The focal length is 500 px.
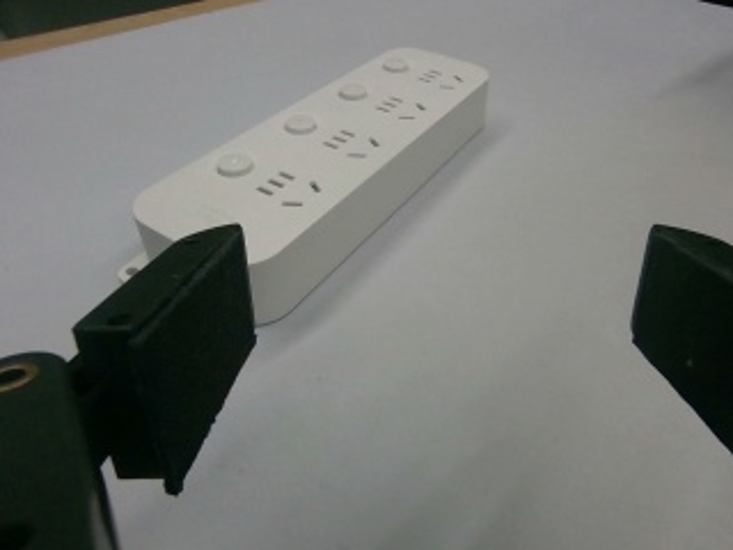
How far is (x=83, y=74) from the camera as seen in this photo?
0.358 m

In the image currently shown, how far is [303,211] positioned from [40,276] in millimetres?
114

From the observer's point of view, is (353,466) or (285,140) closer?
(353,466)

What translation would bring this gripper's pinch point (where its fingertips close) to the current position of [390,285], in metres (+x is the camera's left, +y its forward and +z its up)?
(0.004, 0.097, -0.009)

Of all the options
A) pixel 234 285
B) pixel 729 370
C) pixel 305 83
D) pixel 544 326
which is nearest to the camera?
pixel 729 370

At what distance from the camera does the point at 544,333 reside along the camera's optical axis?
18.3 centimetres

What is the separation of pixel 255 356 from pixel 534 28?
0.396 meters

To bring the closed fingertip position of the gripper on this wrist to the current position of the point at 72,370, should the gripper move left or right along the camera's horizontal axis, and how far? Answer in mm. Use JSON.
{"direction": "left", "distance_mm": 55}

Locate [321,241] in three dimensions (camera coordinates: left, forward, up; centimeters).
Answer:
(1.7, 19.5, 1.3)

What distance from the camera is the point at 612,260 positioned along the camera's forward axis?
0.211 m

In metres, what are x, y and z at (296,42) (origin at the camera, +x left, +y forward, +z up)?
(0.054, 0.399, 0.184)

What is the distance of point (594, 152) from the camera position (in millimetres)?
276

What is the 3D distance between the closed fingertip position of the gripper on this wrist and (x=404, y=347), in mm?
80

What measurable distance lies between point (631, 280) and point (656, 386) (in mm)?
53

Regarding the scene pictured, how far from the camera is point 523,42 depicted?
1.318 feet

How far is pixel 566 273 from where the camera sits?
20.5 cm

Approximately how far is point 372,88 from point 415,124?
45 mm

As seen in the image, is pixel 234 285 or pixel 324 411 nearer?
pixel 234 285

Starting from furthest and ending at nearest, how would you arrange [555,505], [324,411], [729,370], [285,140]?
[285,140], [324,411], [555,505], [729,370]

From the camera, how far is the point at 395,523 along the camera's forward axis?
13.8cm

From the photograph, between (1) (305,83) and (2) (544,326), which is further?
(1) (305,83)

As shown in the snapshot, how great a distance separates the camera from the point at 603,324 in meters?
0.185

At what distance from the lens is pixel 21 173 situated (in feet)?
0.884

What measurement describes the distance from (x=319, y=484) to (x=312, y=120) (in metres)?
0.164

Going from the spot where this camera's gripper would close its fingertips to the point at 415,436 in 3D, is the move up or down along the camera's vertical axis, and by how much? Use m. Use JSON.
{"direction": "down", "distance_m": 0.055}

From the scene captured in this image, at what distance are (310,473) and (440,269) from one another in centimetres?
9.9

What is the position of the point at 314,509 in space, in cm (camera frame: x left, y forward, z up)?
(1.4, 14.1, -6.6)
